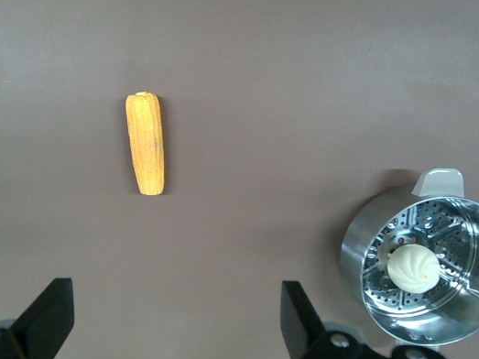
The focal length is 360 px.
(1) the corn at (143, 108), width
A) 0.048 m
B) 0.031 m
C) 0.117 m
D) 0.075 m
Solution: A) 0.048 m
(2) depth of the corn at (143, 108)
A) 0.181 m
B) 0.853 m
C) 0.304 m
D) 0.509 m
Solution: D) 0.509 m
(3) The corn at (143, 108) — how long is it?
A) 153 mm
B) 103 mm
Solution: A) 153 mm
